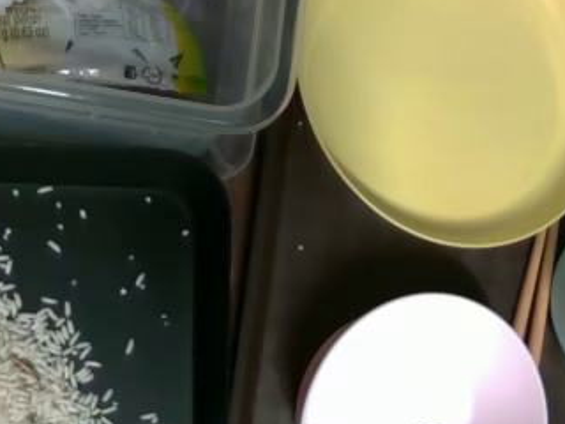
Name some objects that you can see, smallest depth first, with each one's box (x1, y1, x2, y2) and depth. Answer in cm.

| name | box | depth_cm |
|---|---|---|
| wooden chopstick | [512, 230, 549, 341] | 31.4 |
| wooden chopstick | [528, 224, 558, 366] | 31.5 |

